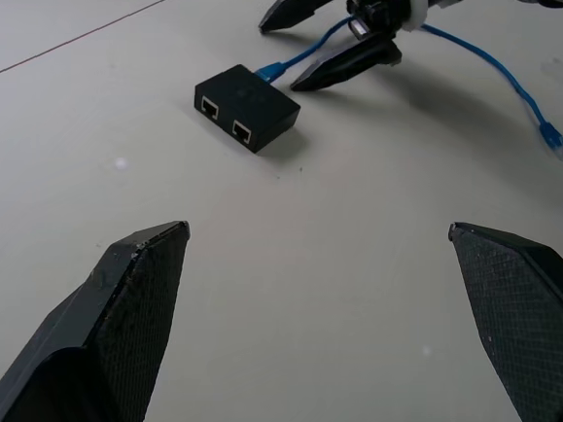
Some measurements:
From where the picture was taken, the box at (x=247, y=108) is about 24.2 cm away.
From where the picture was taken, pixel (x=354, y=100) is about 29.9 cm away.
From where the picture was taken, pixel (x=429, y=6) is about 28.0 cm away.
From where the picture was taken, pixel (x=492, y=356) is about 8.1 cm away.
From where the picture was taken, pixel (x=150, y=233) is about 8.6 cm away.
From where the picture was taken, pixel (x=196, y=122) is about 25.1 cm away.
